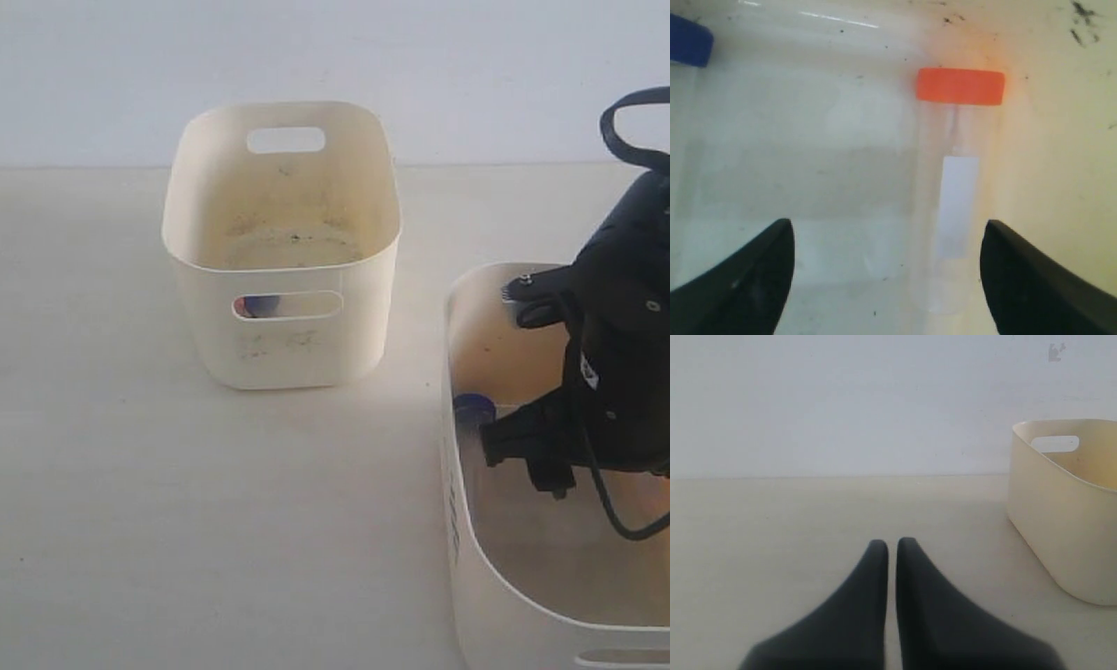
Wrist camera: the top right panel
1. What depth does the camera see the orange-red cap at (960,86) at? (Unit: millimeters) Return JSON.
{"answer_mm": 130}
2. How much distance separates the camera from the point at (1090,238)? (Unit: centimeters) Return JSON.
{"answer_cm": 10.6}
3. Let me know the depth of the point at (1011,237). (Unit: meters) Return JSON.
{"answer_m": 0.103}
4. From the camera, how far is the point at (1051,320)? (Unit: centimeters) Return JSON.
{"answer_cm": 7.6}
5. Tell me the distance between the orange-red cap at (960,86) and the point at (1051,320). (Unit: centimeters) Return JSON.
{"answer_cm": 8.3}
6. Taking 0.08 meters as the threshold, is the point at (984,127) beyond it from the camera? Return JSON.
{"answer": true}
